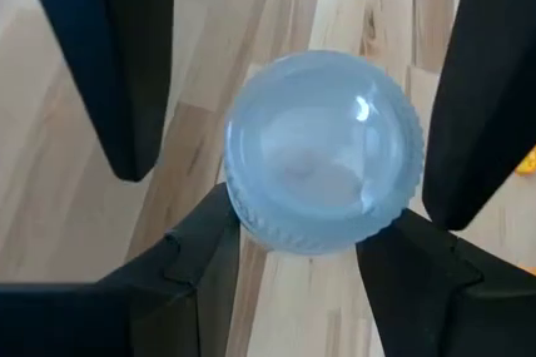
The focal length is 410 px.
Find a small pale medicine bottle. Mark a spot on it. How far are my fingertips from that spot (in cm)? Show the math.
Where the fingertips would meet: pixel (304, 205), depth ≈ 11.0 cm
Small pale medicine bottle: pixel (321, 150), depth ≈ 7.5 cm
Ahead = object depth − fingertip depth = 7.5 − 11.0 = -3.5 cm
Right of the fingertips ≈ 0.0 cm
Down from the fingertips ≈ -1.6 cm
Straight-line distance = √(ahead² + right² + down²) = √((-3.5)² + 0.0² + (-1.6)²) = 3.8 cm
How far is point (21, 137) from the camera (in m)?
0.270
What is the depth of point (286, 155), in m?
0.075
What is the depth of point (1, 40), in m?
0.291
